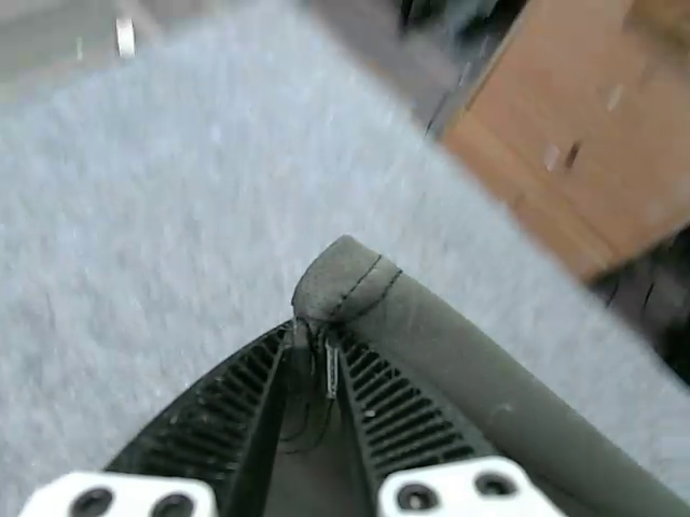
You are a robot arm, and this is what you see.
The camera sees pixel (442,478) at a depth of 7.4 centimetres.
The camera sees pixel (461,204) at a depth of 47.5 centimetres.
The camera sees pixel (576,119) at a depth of 92.1 centimetres.
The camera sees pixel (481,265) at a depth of 44.4 centimetres.
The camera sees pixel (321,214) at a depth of 44.4 centimetres.
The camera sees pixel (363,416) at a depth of 9.3 centimetres.
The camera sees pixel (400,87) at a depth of 143.1 centimetres.
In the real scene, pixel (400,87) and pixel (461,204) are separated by 105.1 centimetres, point to point.
